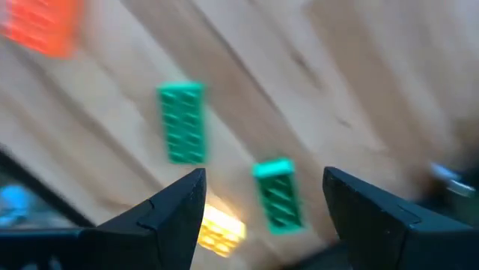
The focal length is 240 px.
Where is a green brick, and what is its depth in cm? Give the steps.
Position in the image: (180, 94)
Edge pixels: (180, 82), (182, 163)
Size in pixels = √((182 − 180)² + (163 − 82)²) = 81 px
Physical size ≈ 7.0 cm
Distance = focal length × physical size ÷ size in pixels = 240 × 7.0 ÷ 81 = 20.7 cm
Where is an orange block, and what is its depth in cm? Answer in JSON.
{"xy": [40, 23], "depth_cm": 17.1}
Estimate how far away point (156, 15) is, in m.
0.176
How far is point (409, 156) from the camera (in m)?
0.210
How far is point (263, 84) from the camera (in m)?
0.192
